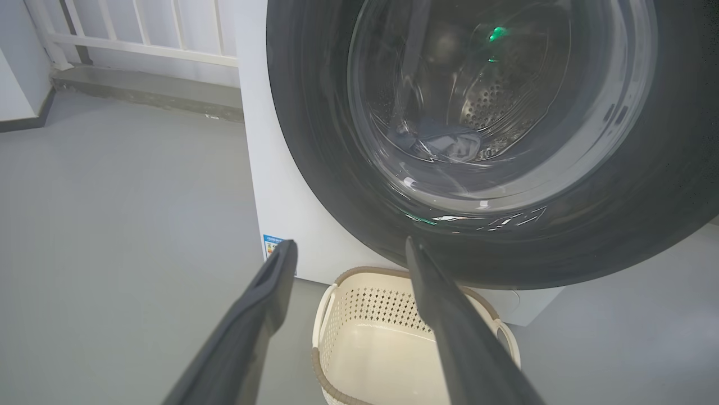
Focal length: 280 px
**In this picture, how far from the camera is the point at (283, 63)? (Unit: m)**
approx. 0.301 meters

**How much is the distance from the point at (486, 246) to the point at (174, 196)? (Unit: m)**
approx. 0.801 meters

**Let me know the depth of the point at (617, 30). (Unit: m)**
approx. 0.272 meters

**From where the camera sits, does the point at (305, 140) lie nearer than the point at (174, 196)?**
yes

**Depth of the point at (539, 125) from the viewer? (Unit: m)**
approx. 0.362 meters

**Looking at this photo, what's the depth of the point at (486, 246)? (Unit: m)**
approx. 0.382 meters

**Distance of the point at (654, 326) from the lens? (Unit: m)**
approx. 0.581 meters

